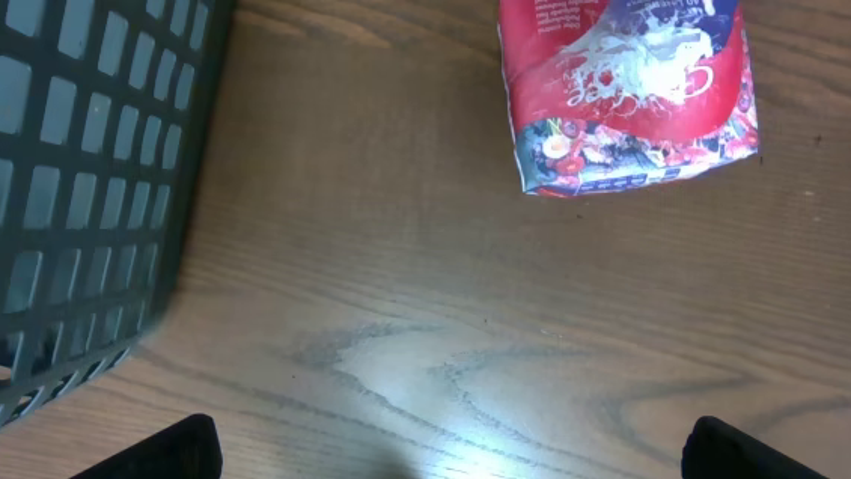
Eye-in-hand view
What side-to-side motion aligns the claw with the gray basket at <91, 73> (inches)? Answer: From here, 6.1in left.
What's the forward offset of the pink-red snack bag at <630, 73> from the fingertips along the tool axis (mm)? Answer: About 212mm, forward only.
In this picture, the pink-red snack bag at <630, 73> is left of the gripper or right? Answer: Right for the pink-red snack bag at <630, 73>.
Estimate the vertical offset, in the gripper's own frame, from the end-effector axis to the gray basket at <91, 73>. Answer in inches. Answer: The gripper's vertical error to the gray basket at <91, 73>, expressed in its own frame, is 2.3in up.
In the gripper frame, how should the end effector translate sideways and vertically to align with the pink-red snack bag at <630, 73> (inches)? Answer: It's 3.9in right and 2.1in up in the gripper's frame.
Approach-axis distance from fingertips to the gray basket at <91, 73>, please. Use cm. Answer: Around 15.6cm to go.
